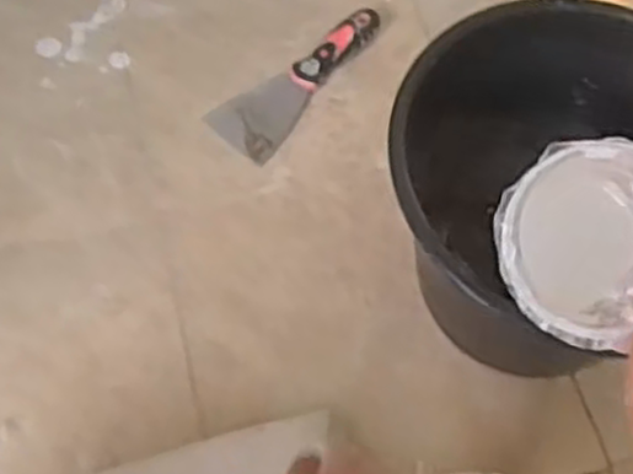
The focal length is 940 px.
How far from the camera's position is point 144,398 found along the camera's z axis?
0.735 m

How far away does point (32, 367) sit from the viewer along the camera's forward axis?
726mm

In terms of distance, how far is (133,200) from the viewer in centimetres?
79.8

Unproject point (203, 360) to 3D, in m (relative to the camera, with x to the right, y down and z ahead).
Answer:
(-0.089, 0.096, 0.755)

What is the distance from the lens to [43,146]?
2.636ft

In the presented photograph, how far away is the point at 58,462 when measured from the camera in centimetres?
70.3

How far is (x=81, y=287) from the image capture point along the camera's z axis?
2.498 ft

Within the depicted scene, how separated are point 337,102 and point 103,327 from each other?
0.288 metres

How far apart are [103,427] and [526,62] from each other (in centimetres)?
41.1

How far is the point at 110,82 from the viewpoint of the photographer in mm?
844

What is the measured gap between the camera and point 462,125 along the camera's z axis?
0.642 m

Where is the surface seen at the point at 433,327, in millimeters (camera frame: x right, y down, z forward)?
(96, 73, 776)

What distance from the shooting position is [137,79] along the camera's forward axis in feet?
2.785

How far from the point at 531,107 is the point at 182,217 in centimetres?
31.0

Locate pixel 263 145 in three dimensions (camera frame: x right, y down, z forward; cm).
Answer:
(-4.6, -8.1, 83.0)

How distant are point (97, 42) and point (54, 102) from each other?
77mm

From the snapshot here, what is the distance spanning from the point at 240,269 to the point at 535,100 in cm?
28.4
